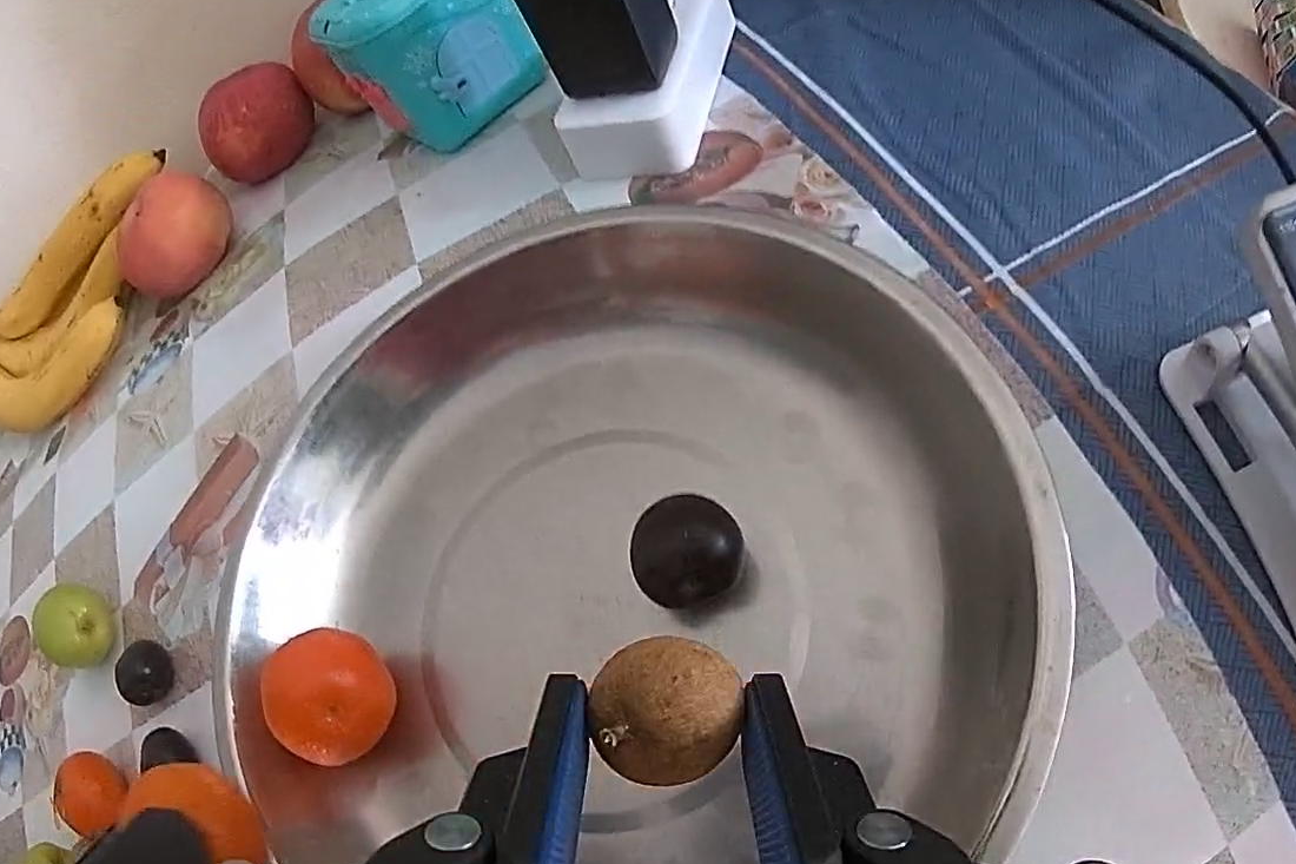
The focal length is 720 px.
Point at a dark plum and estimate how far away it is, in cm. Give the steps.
Location: (685, 551)
Edges: (629, 559), (745, 546)
Apparent span = sqrt((745 - 629)^2 + (559 - 546)^2) = 117 px
True span ≈ 2.9 cm
Distance = focal length * true span / apparent span = 720 * 2.9 / 117 = 17.8 cm
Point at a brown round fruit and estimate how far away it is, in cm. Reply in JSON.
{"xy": [666, 724], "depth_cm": 11.2}
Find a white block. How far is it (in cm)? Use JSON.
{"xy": [636, 131], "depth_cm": 23.6}
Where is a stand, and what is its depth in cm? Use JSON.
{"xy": [1269, 507], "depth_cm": 14.3}
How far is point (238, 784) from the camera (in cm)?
17.2
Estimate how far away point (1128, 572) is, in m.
0.155
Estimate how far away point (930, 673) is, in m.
0.160
